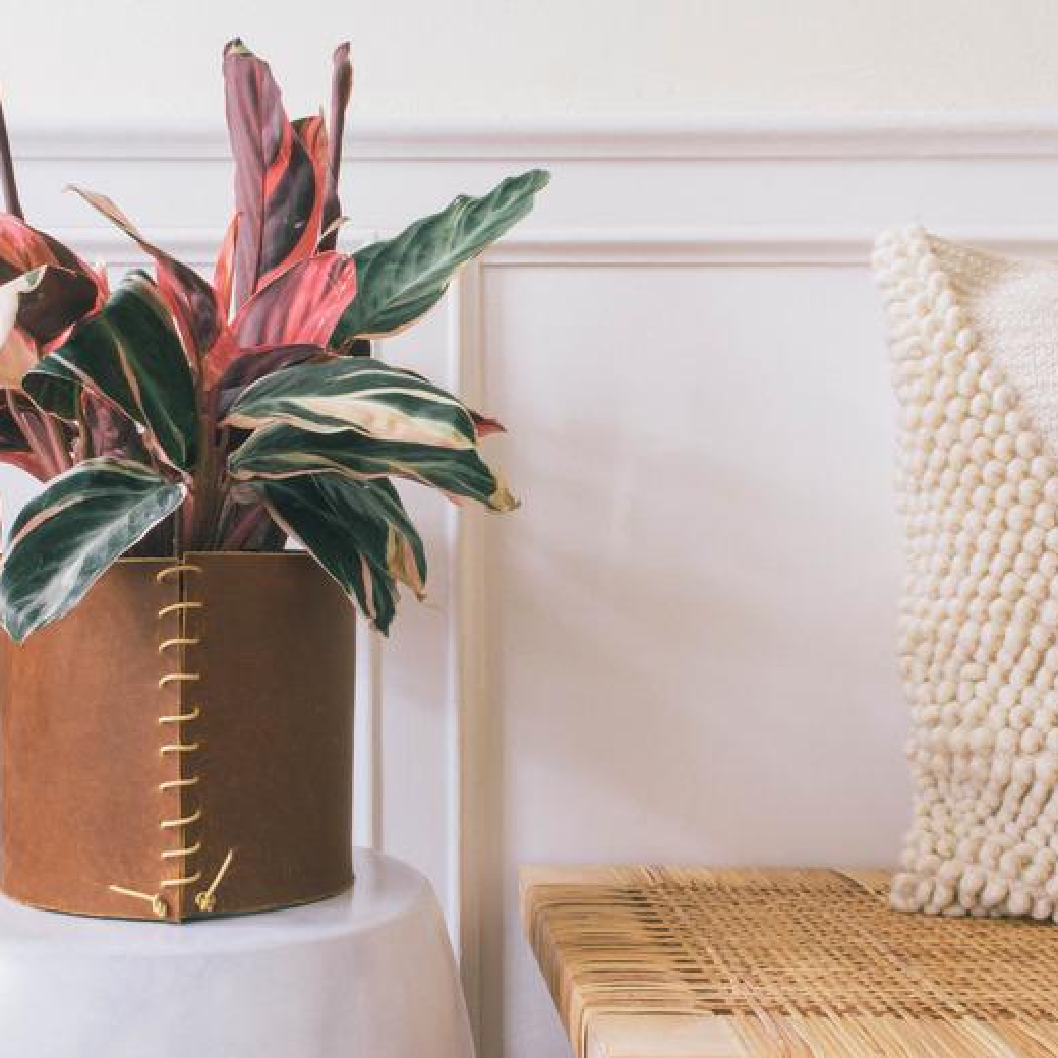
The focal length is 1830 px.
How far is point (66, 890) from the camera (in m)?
0.827
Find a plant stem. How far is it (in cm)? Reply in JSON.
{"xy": [1, 137], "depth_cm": 86.5}
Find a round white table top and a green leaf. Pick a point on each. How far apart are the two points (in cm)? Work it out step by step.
Round white table top: pixel (3, 920), depth ≈ 81.2 cm
Green leaf: pixel (367, 462), depth ≈ 84.3 cm
Offset across the image ≈ 25.9 cm
Depth offset = 84.3 - 81.2 = 3.1 cm
Total distance = √(offset across the image² + depth offset²) = √(25.9² + 3.1²) = 26.1 cm
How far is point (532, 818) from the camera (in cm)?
110.4
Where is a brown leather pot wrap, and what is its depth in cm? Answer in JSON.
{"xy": [180, 741], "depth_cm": 81.8}
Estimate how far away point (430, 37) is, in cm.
112.5
